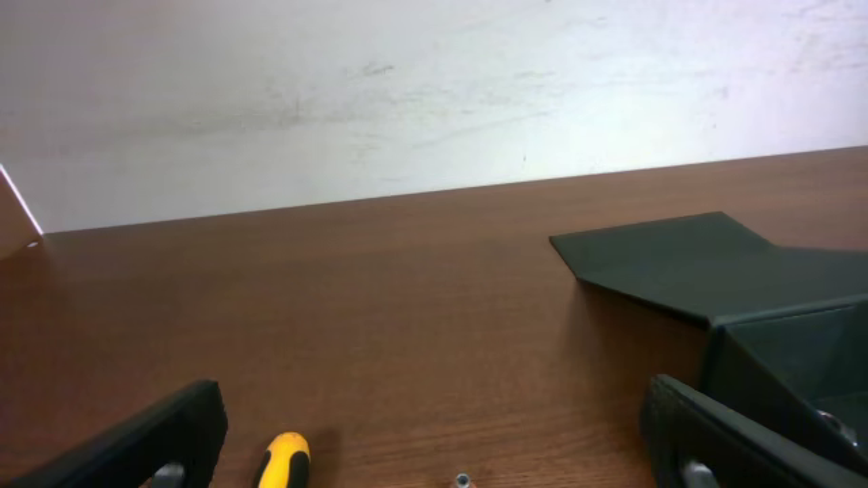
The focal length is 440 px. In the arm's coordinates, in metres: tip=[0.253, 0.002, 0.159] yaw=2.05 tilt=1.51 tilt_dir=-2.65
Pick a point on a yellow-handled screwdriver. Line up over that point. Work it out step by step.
Yellow-handled screwdriver: at (285, 468)
Going straight down, the gripper lands: below the picture
Error right in the picture ≈ -0.094 m
Error up in the picture ≈ 0.079 m
Picture right, in the arm's axes = (cos(yaw), sin(yaw)) = (cos(2.05), sin(2.05)) = (-0.461, 0.887)
Picture up, in the arm's axes = (-sin(yaw), cos(yaw)) = (-0.887, -0.461)
Move = error right × picture right + error up × picture up = -0.094 × (-0.461, 0.887) + 0.079 × (-0.887, -0.461) = (-0.027, -0.120) m
Target = tip + move = (0.253, 0.002) + (-0.027, -0.120) = (0.226, -0.118) m
Distance to move = √((-0.027)² + (-0.120)²) = 0.123 m
Lined up before moving (within 0.02 m)? 0.123 ≥ 0.02, so no
